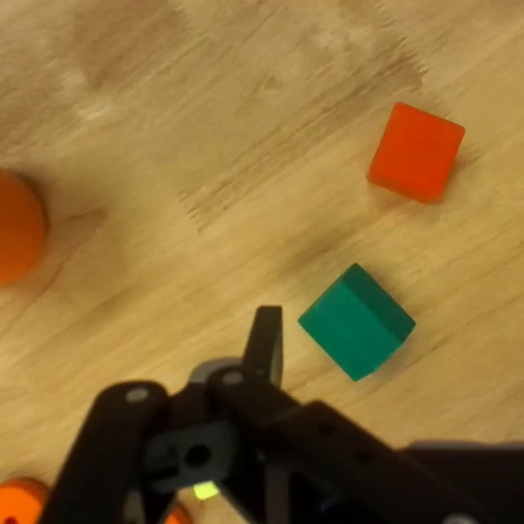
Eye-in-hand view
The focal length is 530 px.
Query: Suppose the right side of the image were blacked out. Would the orange block at 415,153 be hidden?
Result: Yes
Query: Would a gripper entering from the left border of the photo reach the orange block at 415,153 sooner than one entering from the right border?
Result: No
Query: Scanning this photo from top to bottom, which do you reach first, the green block at 351,327 or the orange block at 415,153?
Result: The orange block
